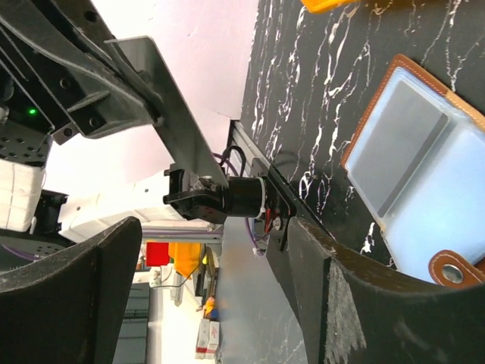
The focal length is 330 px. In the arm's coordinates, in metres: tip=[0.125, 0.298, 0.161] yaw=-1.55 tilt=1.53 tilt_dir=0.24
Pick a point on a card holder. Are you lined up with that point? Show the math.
Card holder: pixel (450, 185)
Where the gripper would land if it went straight down: (453, 239)
Offset right in the picture ≈ 0.008 m
Offset up in the picture ≈ 0.029 m
Picture right, in the arm's axes = (cos(yaw), sin(yaw)) = (cos(-1.55), sin(-1.55)) = (0.021, -1.000)
Picture up, in the arm's axes = (-sin(yaw), cos(yaw)) = (1.000, 0.021)
Move = offset right × picture right + offset up × picture up = 0.008 × (0.021, -1.000) + 0.029 × (1.000, 0.021) = (0.029, -0.007) m
New position = tip + move = (0.125, 0.298) + (0.029, -0.007) = (0.154, 0.291) m
Distance to move = √(0.029² + (-0.007)²) = 0.030 m
Lined up (within 0.02 m)? 0.030 ≥ 0.02, so no
